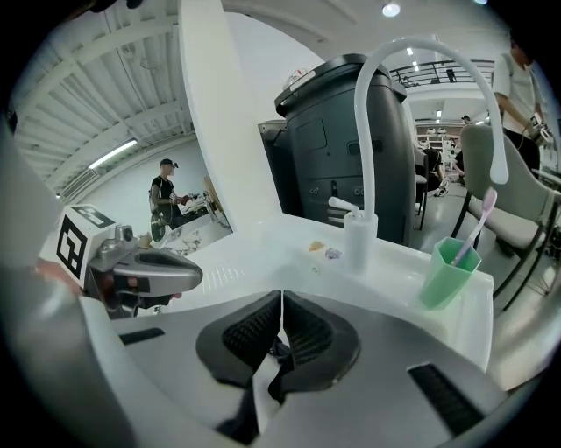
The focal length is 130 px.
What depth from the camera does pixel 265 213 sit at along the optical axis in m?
0.591

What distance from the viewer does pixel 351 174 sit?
0.447 m

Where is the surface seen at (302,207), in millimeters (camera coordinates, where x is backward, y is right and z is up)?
(-756, 119, 98)

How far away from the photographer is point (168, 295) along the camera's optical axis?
4.51 inches

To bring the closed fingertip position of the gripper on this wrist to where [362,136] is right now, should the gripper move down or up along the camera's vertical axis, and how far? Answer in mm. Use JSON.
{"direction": "up", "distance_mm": 161}

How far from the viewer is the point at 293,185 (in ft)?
3.022

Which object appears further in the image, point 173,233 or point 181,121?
point 181,121

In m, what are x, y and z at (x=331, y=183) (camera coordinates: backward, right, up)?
(-0.531, 0.211, 0.177)

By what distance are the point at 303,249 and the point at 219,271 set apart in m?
0.269

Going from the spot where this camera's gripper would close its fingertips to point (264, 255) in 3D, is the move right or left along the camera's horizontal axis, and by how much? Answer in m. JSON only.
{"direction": "left", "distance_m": 0.055}

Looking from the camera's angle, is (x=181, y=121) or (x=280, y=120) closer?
(x=280, y=120)

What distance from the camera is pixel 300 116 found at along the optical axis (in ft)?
1.584

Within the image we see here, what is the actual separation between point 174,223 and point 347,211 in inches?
65.94

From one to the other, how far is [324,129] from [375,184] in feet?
0.929

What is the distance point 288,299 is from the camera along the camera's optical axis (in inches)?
3.76

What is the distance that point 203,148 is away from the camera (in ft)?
1.393

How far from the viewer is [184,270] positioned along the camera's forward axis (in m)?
0.129

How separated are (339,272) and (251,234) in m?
0.362

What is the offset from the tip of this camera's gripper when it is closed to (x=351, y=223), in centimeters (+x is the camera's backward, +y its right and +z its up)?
(-8.8, 11.5, 5.5)

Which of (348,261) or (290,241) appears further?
(290,241)

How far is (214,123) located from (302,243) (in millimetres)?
526

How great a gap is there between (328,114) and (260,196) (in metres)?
0.426

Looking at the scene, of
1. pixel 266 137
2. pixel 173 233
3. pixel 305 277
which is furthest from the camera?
pixel 173 233

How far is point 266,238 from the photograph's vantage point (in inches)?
19.51

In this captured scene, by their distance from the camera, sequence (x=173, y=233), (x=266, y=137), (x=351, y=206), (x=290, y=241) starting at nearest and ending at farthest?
(x=351, y=206)
(x=290, y=241)
(x=266, y=137)
(x=173, y=233)

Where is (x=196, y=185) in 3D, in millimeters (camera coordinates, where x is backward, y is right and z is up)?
(-2775, -2042, 927)

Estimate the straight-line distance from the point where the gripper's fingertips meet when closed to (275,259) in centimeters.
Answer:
31.6
